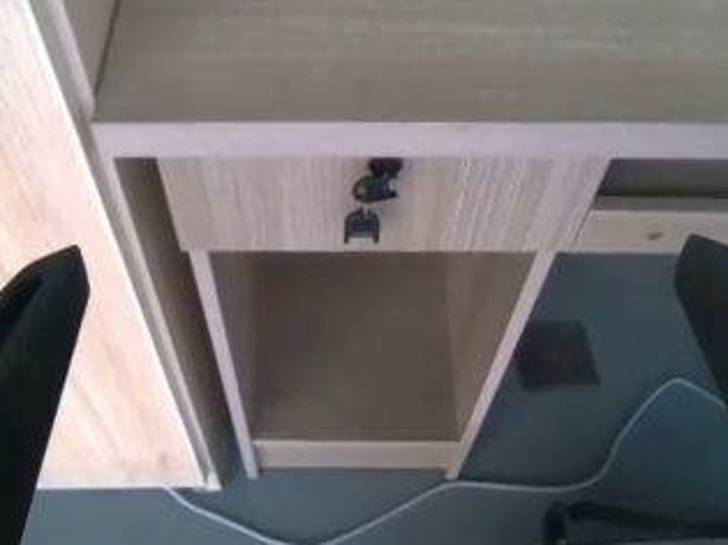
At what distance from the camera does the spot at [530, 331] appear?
It's roughly 118.7 cm from the lens.

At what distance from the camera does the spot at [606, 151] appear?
It's roughly 46.6 cm from the lens.

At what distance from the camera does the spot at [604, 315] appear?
It's roughly 121.6 cm from the lens.

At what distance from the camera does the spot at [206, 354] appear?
It's roughly 79.8 cm from the lens.

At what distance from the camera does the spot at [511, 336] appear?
It's roughly 72.0 cm from the lens.

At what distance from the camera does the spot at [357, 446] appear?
It's roughly 94.3 cm from the lens.

